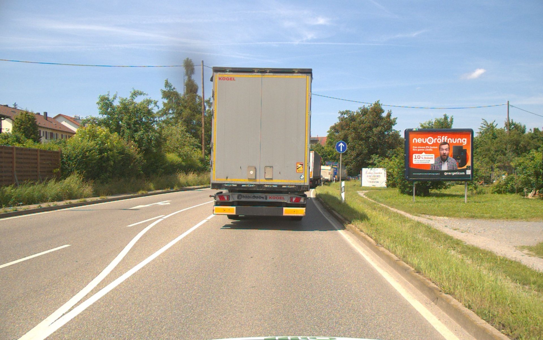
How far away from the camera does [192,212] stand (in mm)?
16173

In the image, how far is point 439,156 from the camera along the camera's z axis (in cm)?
2602

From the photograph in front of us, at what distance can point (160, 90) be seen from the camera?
2156 inches

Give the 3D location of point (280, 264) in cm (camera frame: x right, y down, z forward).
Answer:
(7, 152, 754)

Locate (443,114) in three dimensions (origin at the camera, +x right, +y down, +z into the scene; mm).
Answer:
(21332, -6388, 58328)

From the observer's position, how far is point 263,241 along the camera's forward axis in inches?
394

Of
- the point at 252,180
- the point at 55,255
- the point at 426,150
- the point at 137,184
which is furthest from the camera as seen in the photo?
the point at 137,184

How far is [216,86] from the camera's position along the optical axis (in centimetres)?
1165

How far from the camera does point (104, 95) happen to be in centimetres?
2973

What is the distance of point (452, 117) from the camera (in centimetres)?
5834

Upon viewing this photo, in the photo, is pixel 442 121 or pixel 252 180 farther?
pixel 442 121

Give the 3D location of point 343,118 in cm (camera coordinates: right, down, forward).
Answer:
(851, -591, 5786)

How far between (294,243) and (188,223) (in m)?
4.42

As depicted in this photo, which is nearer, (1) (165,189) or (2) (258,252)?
(2) (258,252)

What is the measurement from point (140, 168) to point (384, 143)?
1110 inches

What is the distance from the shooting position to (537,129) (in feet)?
237

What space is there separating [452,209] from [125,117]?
66.1ft

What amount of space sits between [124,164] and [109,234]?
16419mm

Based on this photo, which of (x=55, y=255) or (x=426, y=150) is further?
(x=426, y=150)

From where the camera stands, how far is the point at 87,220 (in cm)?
1302

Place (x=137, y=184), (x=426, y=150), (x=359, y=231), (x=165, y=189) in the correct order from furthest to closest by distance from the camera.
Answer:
(x=165, y=189) → (x=137, y=184) → (x=426, y=150) → (x=359, y=231)

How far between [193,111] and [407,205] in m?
37.5

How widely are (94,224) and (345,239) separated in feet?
22.0
